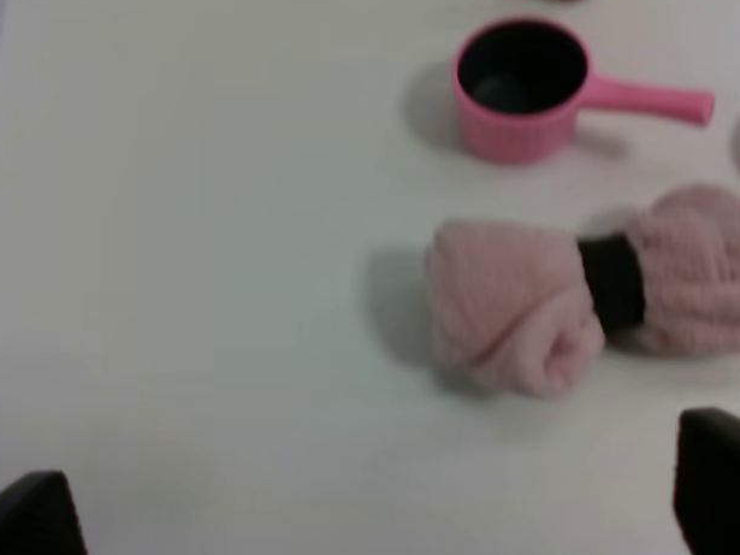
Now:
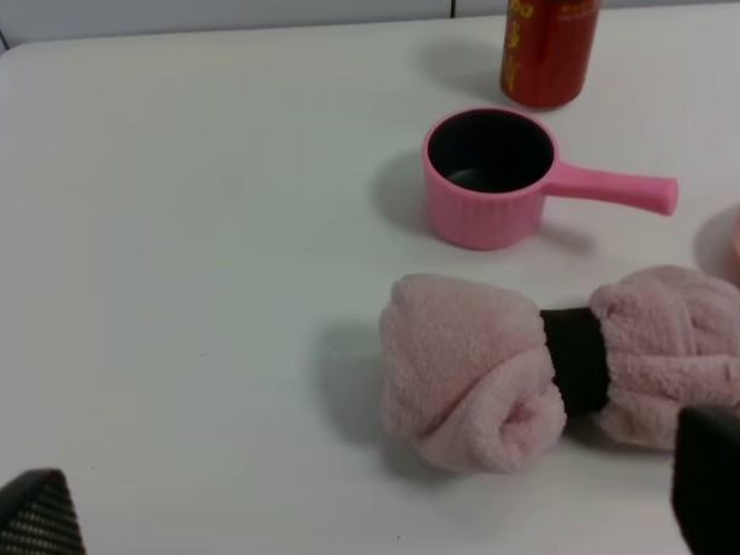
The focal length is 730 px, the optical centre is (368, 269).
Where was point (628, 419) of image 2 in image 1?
[664, 338]
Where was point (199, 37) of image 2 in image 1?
out of view
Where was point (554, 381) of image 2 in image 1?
[593, 309]
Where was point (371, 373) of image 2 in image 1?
[419, 303]
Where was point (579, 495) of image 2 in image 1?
[618, 406]
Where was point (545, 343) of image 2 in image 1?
[583, 277]
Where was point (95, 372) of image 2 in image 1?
[168, 320]
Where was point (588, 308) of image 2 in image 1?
[625, 238]
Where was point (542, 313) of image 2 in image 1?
[579, 245]
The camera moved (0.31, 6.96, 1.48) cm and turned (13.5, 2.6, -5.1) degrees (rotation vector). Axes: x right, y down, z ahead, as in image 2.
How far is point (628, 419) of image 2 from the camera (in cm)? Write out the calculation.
Same point in image 1: (664, 338)
Lens distortion: small
Without the rotation = (664, 338) rotated by (-13.5, -2.6, 5.1) degrees = (626, 542)
Shift in y = 542 - 419 = 123 px
Pixels from centre = 542 - 269 = 273 px
Depth = (focal length * move down - pixels from centre * move ahead) / shift = (730 * 6.96 - 273 * 1.48) / 123 = (5080.8 - 404.04) / 123 = 4676.76 / 123 = 38.0 cm
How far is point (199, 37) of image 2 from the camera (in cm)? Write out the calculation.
Same point in image 1: out of view, so can't triangulate
Depth by eye: about 67.9 cm
